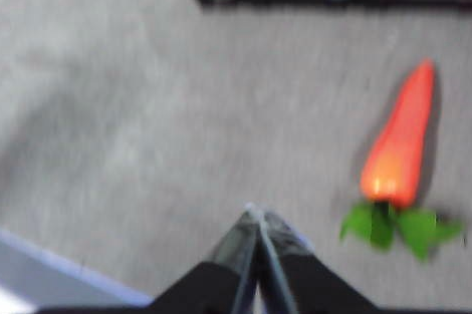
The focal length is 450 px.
Check the distance from my fingertips to the stubby orange toy carrot at (x=390, y=177).

Roughly 223mm.

